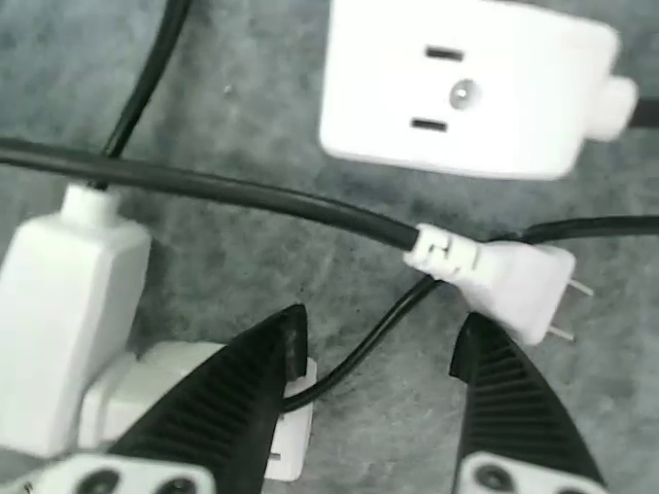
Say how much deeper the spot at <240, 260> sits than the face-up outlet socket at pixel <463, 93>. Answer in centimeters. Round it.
Approximately 4cm

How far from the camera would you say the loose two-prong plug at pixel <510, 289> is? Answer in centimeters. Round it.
Approximately 11cm

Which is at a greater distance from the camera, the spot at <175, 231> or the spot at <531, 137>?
The spot at <175, 231>

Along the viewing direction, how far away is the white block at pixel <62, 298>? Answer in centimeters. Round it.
Approximately 9cm

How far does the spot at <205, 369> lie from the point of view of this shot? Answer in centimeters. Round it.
Approximately 10cm

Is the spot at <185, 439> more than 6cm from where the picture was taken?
Yes

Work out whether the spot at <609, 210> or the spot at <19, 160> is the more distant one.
The spot at <609, 210>

